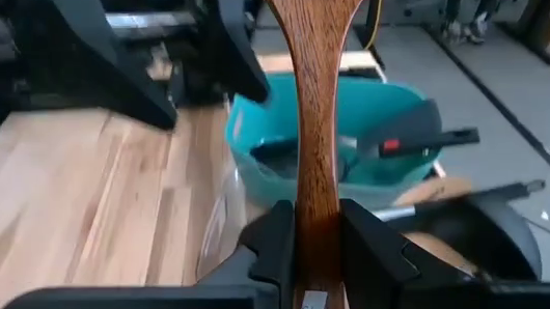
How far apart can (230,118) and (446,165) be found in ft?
5.245

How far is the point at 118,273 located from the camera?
1.384 feet

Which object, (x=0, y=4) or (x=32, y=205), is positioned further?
(x=32, y=205)

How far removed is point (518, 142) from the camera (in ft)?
6.166

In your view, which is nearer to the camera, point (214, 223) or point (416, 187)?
point (416, 187)

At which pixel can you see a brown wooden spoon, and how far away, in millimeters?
(317, 92), 92 millimeters

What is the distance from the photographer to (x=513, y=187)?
0.326 meters

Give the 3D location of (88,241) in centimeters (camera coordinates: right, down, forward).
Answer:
(-24.9, 11.6, 45.5)

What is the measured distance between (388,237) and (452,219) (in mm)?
266

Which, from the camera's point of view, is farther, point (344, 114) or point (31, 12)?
point (344, 114)

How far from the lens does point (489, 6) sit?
9.373ft

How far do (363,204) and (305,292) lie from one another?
0.362 meters

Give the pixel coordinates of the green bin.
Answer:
[260, 155]

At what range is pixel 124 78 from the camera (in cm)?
15.3

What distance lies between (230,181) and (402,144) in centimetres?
26.1

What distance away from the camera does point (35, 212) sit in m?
0.491

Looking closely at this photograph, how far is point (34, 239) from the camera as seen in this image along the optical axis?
0.459m

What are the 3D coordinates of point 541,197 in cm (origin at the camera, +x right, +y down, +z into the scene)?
(129.4, 20.9, 157.4)

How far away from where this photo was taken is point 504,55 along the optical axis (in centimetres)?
265.2
